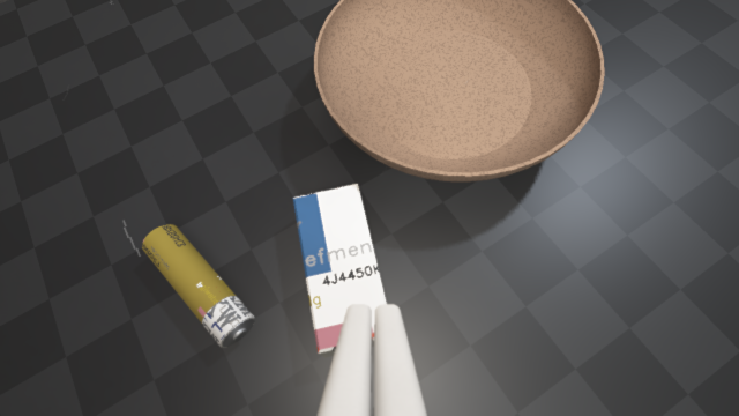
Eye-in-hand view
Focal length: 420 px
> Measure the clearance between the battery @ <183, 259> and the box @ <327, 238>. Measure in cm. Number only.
2
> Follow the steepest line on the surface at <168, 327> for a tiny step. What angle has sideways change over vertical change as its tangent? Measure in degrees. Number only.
90
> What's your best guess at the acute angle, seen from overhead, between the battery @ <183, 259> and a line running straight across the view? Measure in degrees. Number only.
45
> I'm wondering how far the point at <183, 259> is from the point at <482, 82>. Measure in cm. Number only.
14
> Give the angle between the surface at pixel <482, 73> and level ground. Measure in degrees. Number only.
0
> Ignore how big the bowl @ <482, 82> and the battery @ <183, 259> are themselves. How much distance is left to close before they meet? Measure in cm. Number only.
7
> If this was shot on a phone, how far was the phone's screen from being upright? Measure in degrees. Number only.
65
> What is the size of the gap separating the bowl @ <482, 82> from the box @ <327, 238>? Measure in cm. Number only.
1
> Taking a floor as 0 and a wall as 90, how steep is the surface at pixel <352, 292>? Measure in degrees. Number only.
0
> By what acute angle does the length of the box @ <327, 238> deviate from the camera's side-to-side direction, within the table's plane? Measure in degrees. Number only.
77
